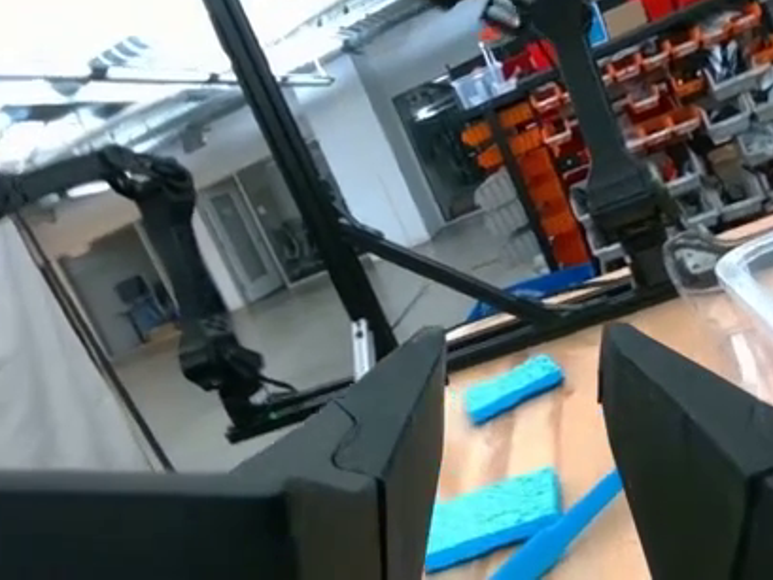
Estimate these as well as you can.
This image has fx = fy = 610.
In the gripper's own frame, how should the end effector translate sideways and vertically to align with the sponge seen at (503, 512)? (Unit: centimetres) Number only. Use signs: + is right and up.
[2.1, -27.6]
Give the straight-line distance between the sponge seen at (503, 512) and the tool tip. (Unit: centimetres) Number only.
36.9
